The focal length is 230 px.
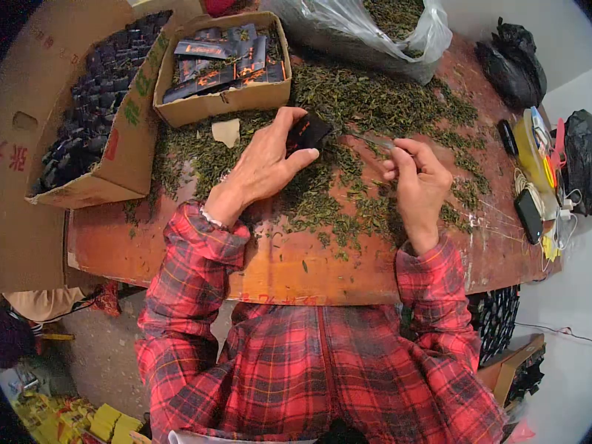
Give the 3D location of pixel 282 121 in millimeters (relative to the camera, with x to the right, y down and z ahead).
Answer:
(-17, -126, 264)

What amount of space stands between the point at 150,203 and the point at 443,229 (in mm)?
519

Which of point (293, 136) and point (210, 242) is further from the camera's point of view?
point (293, 136)

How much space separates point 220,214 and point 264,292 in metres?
0.142

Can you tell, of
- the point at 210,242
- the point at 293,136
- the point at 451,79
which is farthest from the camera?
the point at 451,79

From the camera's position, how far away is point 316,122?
0.324 metres

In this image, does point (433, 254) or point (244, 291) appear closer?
point (433, 254)

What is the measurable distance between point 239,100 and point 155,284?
29.0 cm

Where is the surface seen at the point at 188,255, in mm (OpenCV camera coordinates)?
(-130, 40, 251)

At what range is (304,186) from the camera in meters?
0.336

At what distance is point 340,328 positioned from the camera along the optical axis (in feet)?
1.010

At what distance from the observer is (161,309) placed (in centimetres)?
24.0

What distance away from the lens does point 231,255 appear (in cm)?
27.4

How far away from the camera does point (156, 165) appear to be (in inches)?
12.52

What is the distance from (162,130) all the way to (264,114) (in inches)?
7.23

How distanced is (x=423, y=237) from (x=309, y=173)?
0.618ft

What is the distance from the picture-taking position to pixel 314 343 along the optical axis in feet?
0.890

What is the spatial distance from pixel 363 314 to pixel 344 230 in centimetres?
14.9

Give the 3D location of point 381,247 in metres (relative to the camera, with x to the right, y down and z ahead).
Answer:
(0.138, 0.041, 0.348)

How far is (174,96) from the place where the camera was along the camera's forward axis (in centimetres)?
28.3

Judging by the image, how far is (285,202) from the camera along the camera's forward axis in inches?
13.28

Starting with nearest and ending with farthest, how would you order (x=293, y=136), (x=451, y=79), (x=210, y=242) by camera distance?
(x=210, y=242)
(x=293, y=136)
(x=451, y=79)
